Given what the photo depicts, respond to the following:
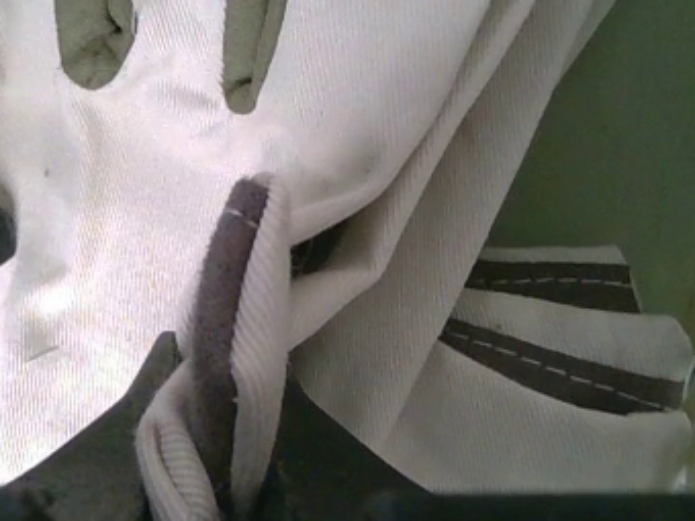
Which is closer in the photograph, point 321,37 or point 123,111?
point 321,37

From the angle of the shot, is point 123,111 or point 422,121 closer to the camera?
point 422,121

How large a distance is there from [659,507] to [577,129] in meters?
0.146

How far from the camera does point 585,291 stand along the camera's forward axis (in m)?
0.160

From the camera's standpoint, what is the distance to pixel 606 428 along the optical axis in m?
0.139

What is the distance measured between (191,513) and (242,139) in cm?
7.9

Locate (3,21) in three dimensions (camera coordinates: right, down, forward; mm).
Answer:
(-65, -46, 144)

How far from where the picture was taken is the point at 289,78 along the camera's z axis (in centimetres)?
12.6

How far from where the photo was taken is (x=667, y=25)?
16.5cm

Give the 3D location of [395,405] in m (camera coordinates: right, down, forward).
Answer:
(0.008, 0.025, 0.142)

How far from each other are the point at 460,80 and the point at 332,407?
6.0cm

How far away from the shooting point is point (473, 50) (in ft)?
0.409

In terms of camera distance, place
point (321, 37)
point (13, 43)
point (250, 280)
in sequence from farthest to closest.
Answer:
1. point (13, 43)
2. point (321, 37)
3. point (250, 280)

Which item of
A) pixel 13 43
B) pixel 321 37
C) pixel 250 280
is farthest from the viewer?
pixel 13 43

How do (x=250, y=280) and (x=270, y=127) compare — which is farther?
(x=270, y=127)

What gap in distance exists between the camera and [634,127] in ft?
0.555

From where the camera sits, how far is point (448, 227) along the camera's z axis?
5.47 inches

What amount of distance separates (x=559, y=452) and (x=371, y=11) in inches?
3.10

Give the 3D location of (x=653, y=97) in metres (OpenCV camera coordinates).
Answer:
(0.060, -0.033, 0.168)

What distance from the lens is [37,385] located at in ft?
0.530

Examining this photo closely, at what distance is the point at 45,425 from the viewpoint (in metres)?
0.161

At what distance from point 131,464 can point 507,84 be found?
8.7cm

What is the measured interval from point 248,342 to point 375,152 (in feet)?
0.138
